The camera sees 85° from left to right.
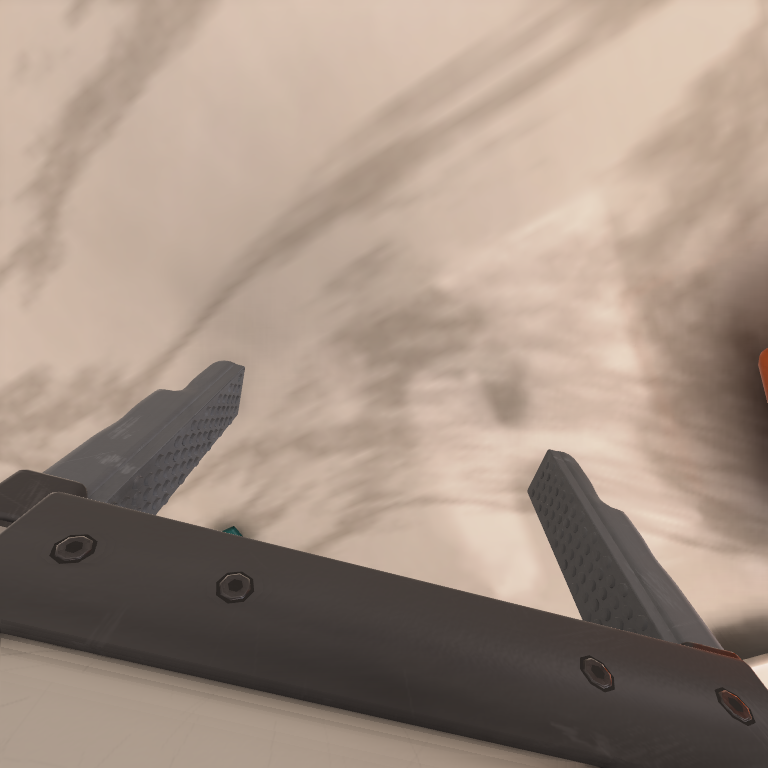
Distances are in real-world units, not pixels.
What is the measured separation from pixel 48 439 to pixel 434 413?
0.584 ft

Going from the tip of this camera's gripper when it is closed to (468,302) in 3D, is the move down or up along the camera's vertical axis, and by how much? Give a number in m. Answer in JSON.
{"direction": "up", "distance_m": 0.048}

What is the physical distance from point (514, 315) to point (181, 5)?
149 millimetres

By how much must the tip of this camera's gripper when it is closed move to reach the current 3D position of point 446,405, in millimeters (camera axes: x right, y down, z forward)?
(23, -8, 26)

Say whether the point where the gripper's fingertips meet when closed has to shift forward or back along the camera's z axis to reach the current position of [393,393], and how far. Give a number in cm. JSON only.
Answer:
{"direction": "forward", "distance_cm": 2.5}

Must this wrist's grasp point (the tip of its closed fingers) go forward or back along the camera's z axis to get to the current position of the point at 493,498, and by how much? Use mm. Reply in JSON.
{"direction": "forward", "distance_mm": 43}

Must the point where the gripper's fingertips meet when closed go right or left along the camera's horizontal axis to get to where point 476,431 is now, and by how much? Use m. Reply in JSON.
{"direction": "right", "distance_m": 0.037}

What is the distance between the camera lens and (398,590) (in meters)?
0.061

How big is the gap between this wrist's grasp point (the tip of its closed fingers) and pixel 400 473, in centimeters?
4.7

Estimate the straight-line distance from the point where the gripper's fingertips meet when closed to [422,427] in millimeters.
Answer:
33

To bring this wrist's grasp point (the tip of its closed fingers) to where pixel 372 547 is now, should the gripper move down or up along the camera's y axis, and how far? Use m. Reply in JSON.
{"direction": "down", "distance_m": 0.065}

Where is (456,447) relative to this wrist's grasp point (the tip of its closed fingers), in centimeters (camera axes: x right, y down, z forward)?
(2.9, 1.1, 3.3)

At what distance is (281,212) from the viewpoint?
0.495 feet

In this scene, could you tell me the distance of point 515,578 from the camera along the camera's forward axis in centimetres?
21.3

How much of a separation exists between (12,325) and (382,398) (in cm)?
15.6

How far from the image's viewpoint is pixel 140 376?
179mm

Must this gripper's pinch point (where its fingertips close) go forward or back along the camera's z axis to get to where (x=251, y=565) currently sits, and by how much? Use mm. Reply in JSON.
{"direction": "back", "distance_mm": 94}

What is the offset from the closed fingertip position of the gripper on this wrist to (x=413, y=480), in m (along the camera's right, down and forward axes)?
(0.010, 0.027, 0.041)

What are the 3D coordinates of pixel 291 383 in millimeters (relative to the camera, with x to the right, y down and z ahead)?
(-39, 0, 177)

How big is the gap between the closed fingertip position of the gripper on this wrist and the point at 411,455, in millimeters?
40
